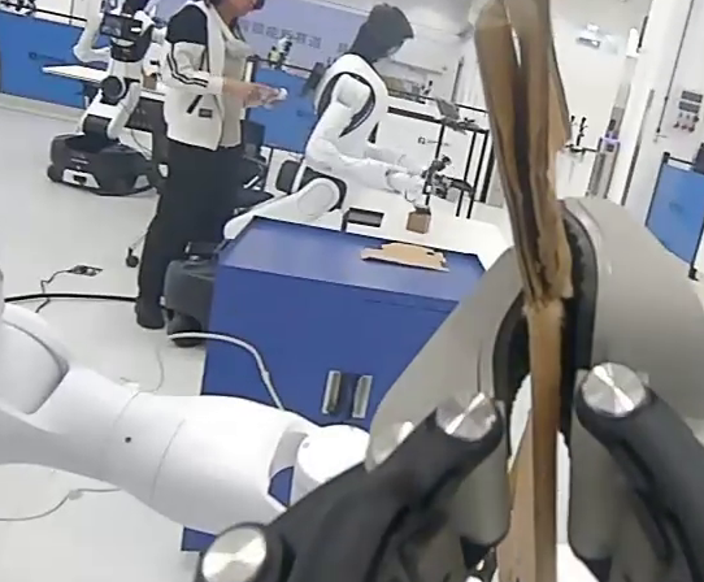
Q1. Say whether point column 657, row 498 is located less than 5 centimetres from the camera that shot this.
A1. Nope

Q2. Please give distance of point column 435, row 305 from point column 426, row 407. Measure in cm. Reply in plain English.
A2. The 3D distance between point column 435, row 305 and point column 426, row 407 comes to 138 centimetres.

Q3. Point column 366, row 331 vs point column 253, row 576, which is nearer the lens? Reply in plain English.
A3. Looking at point column 366, row 331 and point column 253, row 576, the camera sits closer to point column 253, row 576.

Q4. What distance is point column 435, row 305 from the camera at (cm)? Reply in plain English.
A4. The distance from the camera to point column 435, row 305 is 146 centimetres.

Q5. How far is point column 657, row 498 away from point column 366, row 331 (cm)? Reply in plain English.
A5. As the crow flies, point column 657, row 498 to point column 366, row 331 is 141 centimetres.

